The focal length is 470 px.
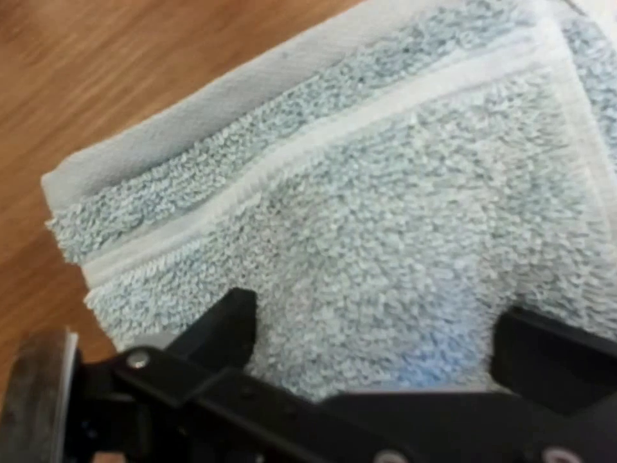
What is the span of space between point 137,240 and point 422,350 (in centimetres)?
10.2

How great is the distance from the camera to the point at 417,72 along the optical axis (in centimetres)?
15.1

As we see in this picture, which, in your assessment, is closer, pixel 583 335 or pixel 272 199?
pixel 583 335

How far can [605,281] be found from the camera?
0.14 metres

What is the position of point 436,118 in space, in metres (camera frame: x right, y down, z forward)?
(0.039, -0.034, 0.145)

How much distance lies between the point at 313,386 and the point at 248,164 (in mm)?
75

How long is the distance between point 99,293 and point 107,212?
29 millimetres

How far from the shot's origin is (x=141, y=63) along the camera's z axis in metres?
0.17

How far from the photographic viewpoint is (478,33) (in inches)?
5.72

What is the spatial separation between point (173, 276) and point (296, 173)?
0.05m

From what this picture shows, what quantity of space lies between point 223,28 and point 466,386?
14.6 cm

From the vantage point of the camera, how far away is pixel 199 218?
0.16m

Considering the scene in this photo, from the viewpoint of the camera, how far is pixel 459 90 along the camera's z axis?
145mm

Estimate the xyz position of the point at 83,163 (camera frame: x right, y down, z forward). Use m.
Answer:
(-0.081, -0.024, 0.166)

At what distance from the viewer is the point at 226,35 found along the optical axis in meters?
0.17

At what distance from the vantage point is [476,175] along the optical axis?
0.14 meters

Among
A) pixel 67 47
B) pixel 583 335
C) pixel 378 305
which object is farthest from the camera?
pixel 67 47

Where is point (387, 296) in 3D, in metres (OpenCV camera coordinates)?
(0.024, 0.019, 0.142)

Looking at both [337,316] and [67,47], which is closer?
[337,316]

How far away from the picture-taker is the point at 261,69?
0.16 metres

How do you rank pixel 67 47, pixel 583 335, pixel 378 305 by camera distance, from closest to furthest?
pixel 583 335, pixel 378 305, pixel 67 47

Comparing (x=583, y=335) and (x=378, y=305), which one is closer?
(x=583, y=335)

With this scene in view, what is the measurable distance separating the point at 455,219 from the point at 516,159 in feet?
0.08
